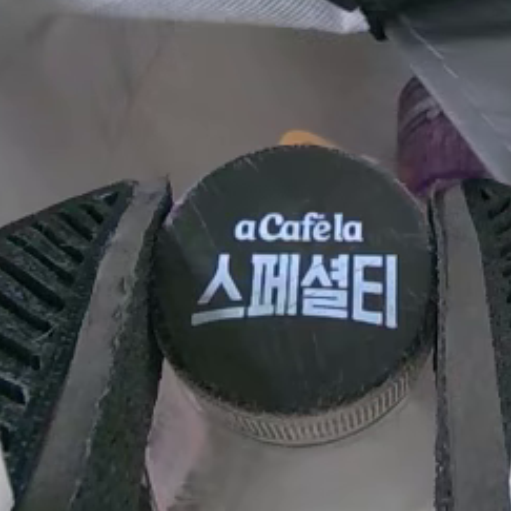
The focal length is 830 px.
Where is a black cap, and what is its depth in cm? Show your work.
Location: (297, 259)
Opposite edges: (294, 148), (294, 440)
Span in pixels = 440 - 148 = 292 px
Physical span ≈ 3.8 cm
Depth = focal length · physical span / span in pixels = 830 · 3.8 / 292 = 10.8 cm
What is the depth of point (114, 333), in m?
0.086
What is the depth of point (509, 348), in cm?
8.2
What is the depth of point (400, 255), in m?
0.105
